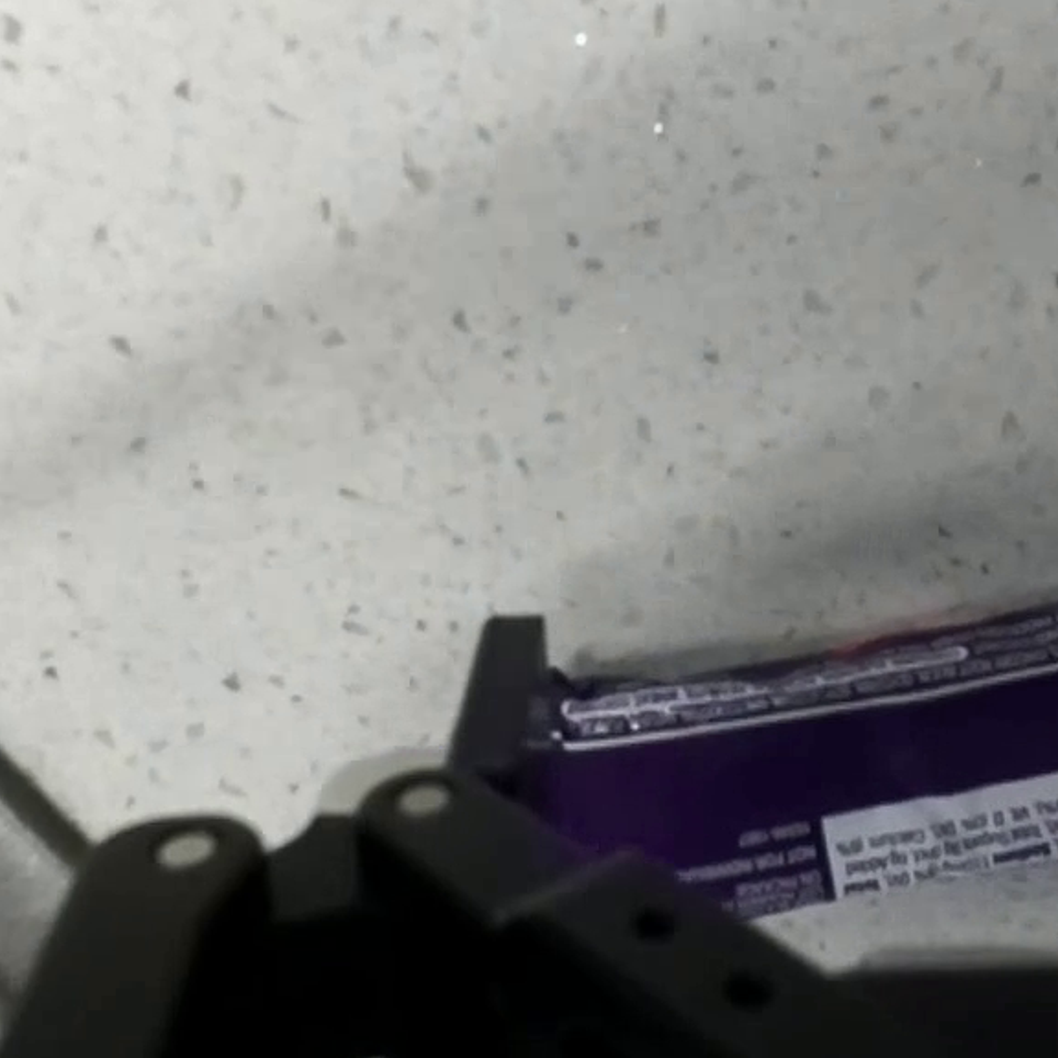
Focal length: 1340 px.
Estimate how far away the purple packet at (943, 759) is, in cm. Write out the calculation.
Real size ≈ 3.7 cm
Opposite edges: (917, 630), (968, 875)
Size in the image = √((968 − 917)² + (875 − 630)²) = 250 px
Depth = focal length × real size ÷ size in the image = 1340 × 3.7 ÷ 250 = 19.8 cm
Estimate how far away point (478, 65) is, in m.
0.171
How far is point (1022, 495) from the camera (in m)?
0.198
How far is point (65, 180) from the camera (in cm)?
17.6
